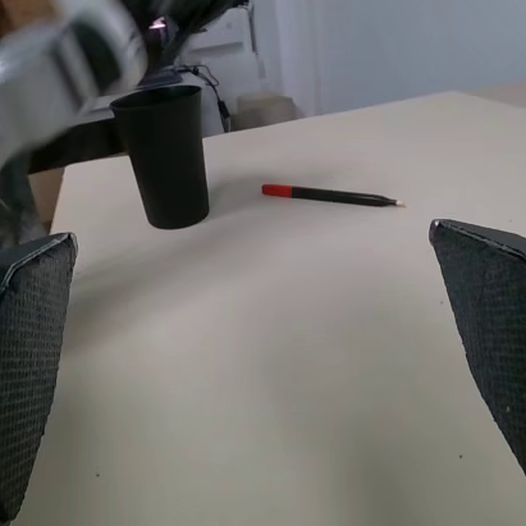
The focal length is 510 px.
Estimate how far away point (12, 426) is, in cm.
6.8
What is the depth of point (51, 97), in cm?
29.3
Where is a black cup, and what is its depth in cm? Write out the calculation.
Location: (179, 155)
Opposite edges: (130, 160), (203, 155)
Apparent span = √((203 - 130)² + (160 - 155)²) = 73 px
Real span ≈ 6.4 cm
Depth = focal length · real span / apparent span = 510 · 6.4 / 73 = 44.7 cm
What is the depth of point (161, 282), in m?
0.38
